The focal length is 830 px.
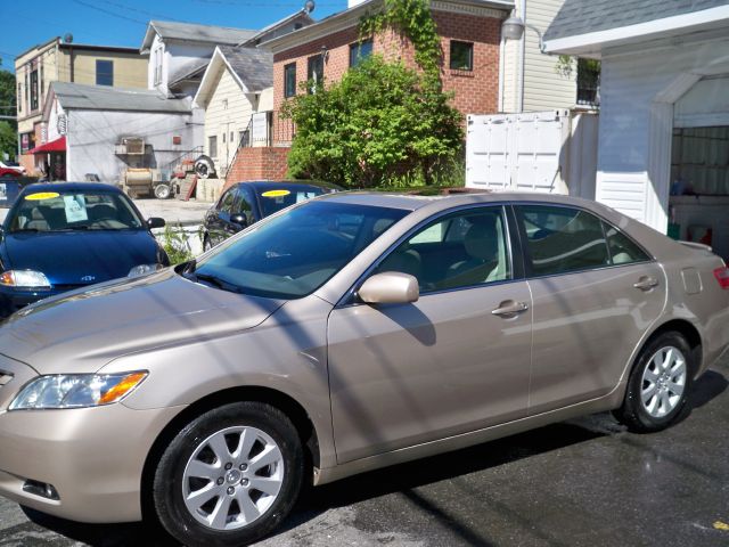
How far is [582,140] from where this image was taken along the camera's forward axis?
14.2 meters

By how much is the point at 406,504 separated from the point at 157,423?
58.2 inches

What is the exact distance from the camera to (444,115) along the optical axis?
784 inches

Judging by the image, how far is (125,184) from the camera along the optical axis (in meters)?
35.4

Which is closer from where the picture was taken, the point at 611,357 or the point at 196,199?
the point at 611,357

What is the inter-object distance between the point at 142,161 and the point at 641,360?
3864 centimetres

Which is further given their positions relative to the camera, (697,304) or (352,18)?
(352,18)

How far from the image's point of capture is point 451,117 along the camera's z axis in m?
20.0

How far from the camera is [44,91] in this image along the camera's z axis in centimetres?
5666

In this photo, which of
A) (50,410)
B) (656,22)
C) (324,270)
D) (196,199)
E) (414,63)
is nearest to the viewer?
(50,410)

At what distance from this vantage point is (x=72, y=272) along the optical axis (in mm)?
7496

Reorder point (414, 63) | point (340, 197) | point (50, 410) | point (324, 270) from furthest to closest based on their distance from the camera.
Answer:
point (414, 63), point (340, 197), point (324, 270), point (50, 410)

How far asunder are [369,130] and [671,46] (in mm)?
9281

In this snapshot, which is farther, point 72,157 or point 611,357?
point 72,157

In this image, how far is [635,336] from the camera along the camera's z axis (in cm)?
509

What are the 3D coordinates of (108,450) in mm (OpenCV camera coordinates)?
(-1059, 734, 3443)

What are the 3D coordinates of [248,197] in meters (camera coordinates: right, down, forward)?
(-1.57, -1.03, 11.28)

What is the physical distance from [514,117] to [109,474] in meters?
13.2

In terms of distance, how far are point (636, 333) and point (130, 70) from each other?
2152 inches

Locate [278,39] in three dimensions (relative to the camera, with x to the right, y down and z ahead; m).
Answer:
(-2.76, -7.51, 26.66)

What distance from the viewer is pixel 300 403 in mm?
3850

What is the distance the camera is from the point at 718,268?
5.75 metres

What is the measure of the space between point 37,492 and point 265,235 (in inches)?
80.1
